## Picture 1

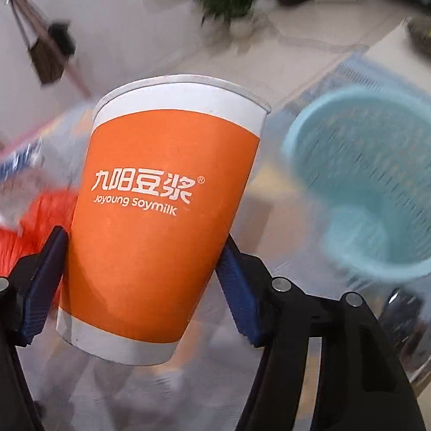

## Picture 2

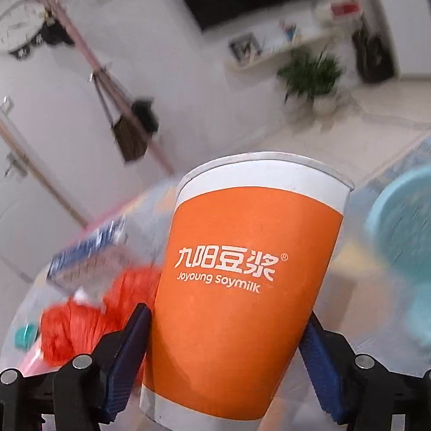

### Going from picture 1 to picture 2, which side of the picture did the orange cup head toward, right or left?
Right.

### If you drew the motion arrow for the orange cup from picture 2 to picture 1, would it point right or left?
Left.

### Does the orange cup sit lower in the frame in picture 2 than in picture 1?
Yes.

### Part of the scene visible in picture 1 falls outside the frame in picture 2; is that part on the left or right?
Right.

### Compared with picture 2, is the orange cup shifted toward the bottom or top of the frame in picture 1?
Top.

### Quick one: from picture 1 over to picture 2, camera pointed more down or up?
Up.

